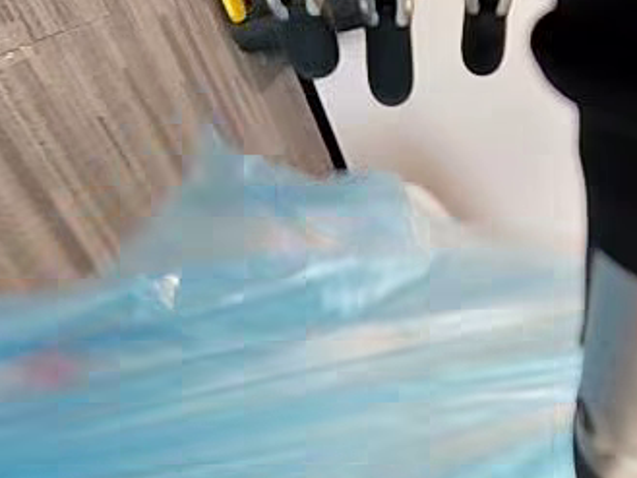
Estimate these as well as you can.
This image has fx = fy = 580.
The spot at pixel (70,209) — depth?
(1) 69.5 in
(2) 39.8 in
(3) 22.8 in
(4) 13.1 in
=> (2)
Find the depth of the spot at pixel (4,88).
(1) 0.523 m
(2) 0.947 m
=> (2)
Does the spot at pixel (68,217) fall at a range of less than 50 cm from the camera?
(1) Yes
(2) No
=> (2)
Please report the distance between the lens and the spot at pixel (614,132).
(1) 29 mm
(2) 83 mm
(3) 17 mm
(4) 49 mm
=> (4)
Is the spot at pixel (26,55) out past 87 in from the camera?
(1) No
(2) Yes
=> (1)
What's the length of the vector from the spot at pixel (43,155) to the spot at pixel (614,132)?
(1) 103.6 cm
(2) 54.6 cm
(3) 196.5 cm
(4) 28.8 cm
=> (1)
